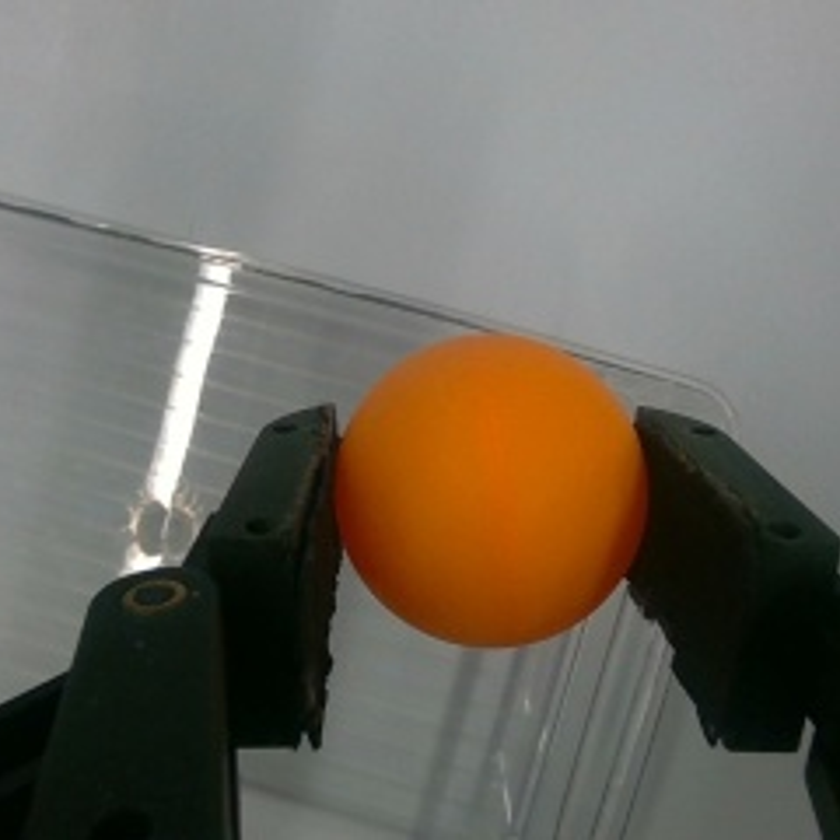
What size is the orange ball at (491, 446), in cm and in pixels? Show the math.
Physical span ≈ 3.6 cm
Edge pixels: (491, 337), (491, 645)
Apparent span = 645 - 337 = 308 px
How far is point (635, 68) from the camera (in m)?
0.22
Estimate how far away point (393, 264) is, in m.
0.23
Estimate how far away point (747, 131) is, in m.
0.22
